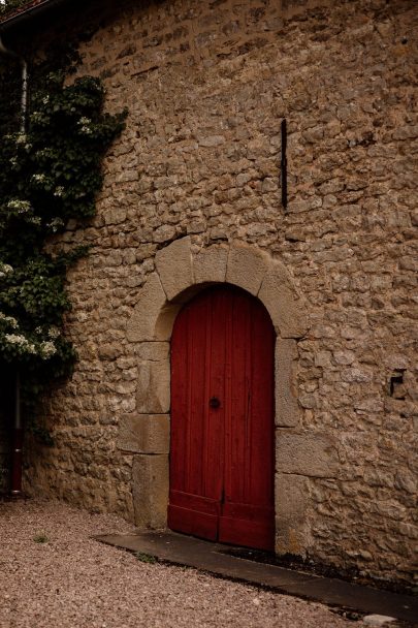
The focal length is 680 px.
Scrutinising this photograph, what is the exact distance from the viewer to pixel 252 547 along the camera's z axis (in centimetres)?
516

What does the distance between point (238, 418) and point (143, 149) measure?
248cm

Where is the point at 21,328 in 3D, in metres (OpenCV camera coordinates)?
(-1.73, 0.14, 6.27)

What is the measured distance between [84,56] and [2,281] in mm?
2285

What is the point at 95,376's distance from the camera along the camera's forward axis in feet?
20.3

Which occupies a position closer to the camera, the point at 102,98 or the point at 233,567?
the point at 233,567

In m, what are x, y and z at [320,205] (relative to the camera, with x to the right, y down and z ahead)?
(0.78, -0.76, 4.79)

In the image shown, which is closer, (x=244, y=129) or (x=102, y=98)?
(x=244, y=129)

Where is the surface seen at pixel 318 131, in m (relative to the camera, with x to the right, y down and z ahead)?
(0.77, -1.29, 4.84)

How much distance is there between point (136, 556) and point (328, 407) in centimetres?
174

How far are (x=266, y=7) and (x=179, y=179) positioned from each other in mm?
1469

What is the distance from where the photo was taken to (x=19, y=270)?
21.4 ft

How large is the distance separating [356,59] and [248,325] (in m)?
2.08

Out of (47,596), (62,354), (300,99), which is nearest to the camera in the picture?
(47,596)

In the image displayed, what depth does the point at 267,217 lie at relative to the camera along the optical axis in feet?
16.6

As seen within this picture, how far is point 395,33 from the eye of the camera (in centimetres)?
451

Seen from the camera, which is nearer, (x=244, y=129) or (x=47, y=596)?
(x=47, y=596)

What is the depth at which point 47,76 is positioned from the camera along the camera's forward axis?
6.62 meters

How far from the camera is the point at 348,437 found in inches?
179

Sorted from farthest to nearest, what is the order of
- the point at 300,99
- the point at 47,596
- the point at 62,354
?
the point at 62,354
the point at 300,99
the point at 47,596

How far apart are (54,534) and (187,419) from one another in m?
1.39

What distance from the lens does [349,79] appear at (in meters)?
4.70

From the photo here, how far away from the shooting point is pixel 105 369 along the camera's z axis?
6.11 m
